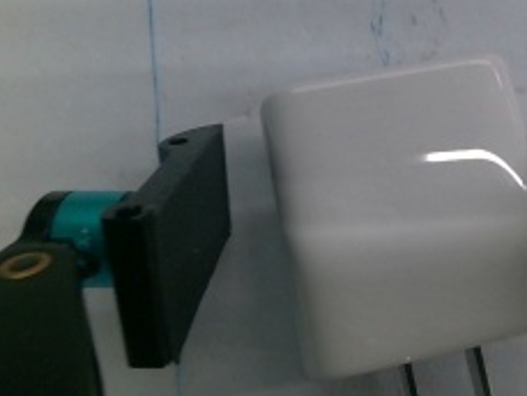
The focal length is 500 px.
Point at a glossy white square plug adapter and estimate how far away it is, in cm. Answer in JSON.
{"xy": [417, 217], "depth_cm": 8.3}
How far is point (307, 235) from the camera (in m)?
0.081
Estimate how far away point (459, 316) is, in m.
0.080
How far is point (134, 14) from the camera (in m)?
0.116
